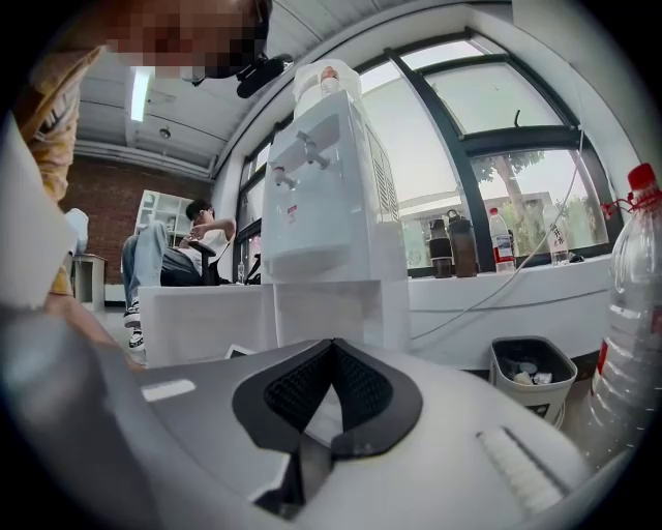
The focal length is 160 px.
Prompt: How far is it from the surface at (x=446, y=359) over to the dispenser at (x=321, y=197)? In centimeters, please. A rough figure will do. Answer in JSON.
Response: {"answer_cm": 56}

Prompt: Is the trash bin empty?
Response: No, there is some trash in it.

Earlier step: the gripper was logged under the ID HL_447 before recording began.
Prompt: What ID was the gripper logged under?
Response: The gripper was logged under HL_447.

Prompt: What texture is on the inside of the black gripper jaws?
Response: A raised, grid-like texture

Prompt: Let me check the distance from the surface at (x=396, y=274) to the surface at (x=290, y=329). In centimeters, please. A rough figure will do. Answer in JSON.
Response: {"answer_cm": 27}

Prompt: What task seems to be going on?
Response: Possibly handling a plastic bottle near a water dispenser

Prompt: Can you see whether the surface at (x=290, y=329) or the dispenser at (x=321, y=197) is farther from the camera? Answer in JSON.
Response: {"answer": "surface at (x=290, y=329)"}

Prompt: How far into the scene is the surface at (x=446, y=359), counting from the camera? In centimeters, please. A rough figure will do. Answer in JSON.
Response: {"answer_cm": 36}

